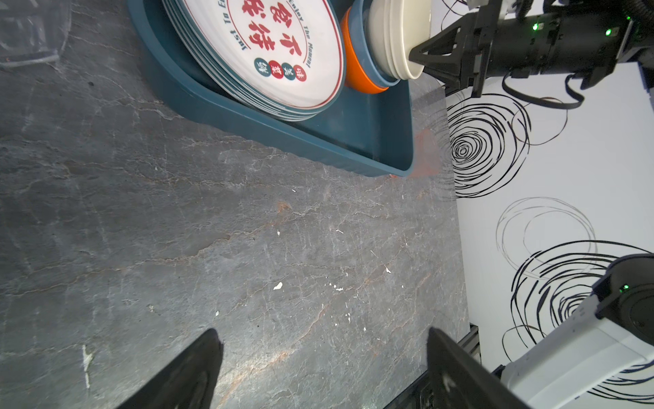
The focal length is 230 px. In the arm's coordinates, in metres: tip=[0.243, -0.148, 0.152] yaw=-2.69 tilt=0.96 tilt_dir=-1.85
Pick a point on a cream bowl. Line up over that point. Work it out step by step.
Cream bowl: at (396, 38)
Where the gripper would land: (205, 296)
Offset right in the image ≈ 0.161 m
Offset up in the image ≈ 0.275 m
Image right, in the arm's axes = (cos(yaw), sin(yaw)) = (cos(-2.69), sin(-2.69)) = (-0.900, -0.436)
Image up, in the arm's axes = (-sin(yaw), cos(yaw)) = (0.436, -0.900)
Move = offset right * image right + offset up * image up = 0.161 * (-0.900, -0.436) + 0.275 * (0.436, -0.900) = (-0.025, -0.318) m
New position = tip + move = (0.243, -0.148) + (-0.025, -0.318) = (0.218, -0.466) m
Length of the move = sqrt((-0.025)^2 + (-0.318)^2) = 0.319 m
Lined up already (within 0.02 m)? 0.319 >= 0.02, so no
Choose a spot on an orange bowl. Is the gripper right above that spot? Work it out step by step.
Orange bowl: at (357, 74)
Where the gripper would land: (205, 296)
Offset right in the image ≈ 0.157 m
Offset up in the image ≈ 0.260 m
Image right, in the arm's axes = (cos(yaw), sin(yaw)) = (cos(-2.69), sin(-2.69)) = (-0.900, -0.436)
Image up, in the arm's axes = (-sin(yaw), cos(yaw)) = (0.436, -0.900)
Move = offset right * image right + offset up * image up = 0.157 * (-0.900, -0.436) + 0.260 * (0.436, -0.900) = (-0.028, -0.302) m
New position = tip + move = (0.243, -0.148) + (-0.028, -0.302) = (0.215, -0.450) m
Length of the move = sqrt((-0.028)^2 + (-0.302)^2) = 0.303 m
Lined up (within 0.02 m)? 0.303 >= 0.02, so no
